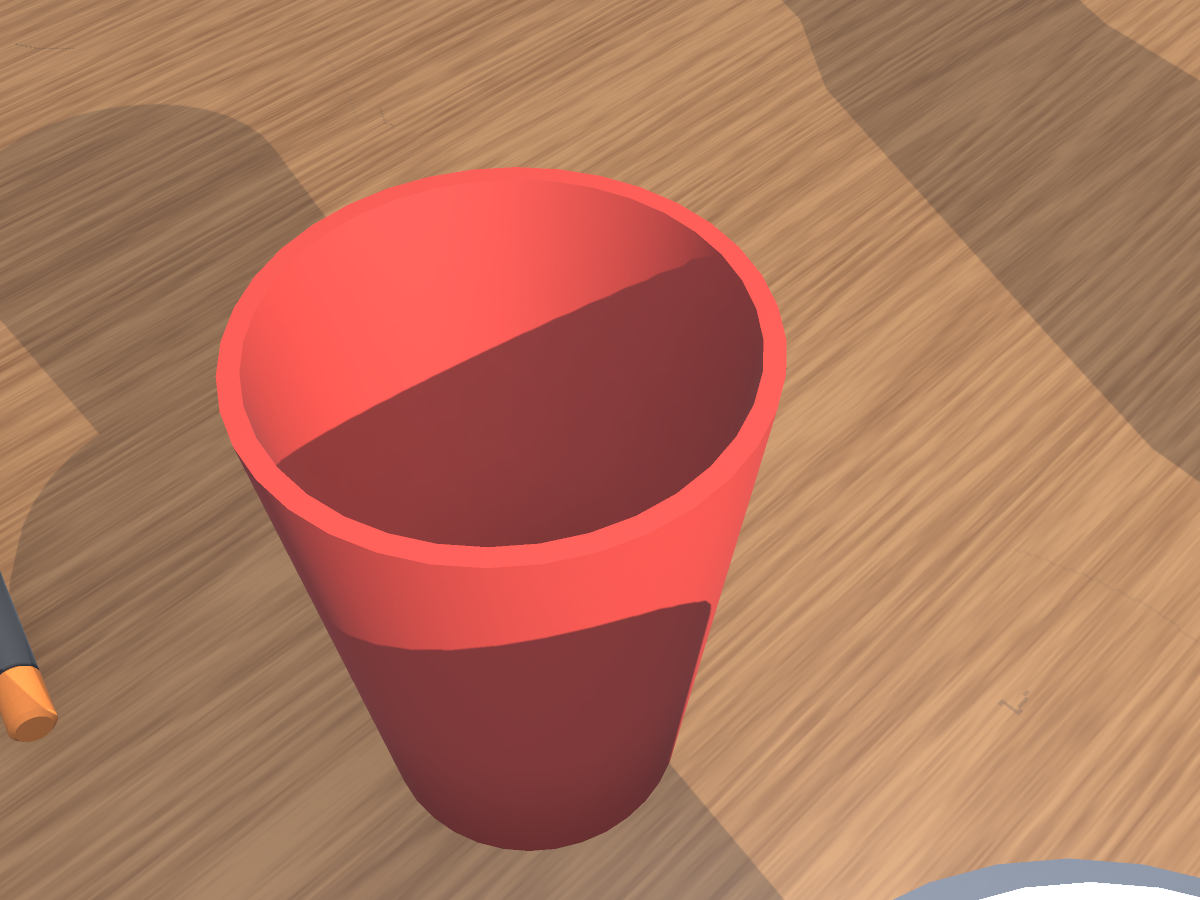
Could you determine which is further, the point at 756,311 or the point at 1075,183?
the point at 1075,183

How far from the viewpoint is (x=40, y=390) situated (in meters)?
0.311

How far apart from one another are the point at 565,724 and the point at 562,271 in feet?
0.227

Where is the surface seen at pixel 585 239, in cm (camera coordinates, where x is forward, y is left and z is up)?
(21.0, 0.2, 3.2)

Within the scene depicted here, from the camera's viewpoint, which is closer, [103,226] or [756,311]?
[756,311]

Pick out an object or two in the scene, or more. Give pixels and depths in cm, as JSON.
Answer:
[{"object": "cup", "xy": [510, 431], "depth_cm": 23.8}]

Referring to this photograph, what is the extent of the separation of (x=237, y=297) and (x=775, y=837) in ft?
0.593

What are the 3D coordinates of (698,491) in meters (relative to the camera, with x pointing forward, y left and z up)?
(0.165, -0.012, -0.005)

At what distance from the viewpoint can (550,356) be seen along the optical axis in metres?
0.227

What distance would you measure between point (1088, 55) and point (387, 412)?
0.874ft

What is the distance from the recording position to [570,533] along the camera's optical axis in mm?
253

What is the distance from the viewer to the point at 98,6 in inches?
16.43

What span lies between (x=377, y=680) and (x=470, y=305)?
0.200ft

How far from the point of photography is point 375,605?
0.173m

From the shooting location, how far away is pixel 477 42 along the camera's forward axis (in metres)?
0.403

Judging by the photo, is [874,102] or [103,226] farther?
[874,102]

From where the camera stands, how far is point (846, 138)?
0.370 meters

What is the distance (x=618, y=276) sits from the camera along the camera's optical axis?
8.36 inches
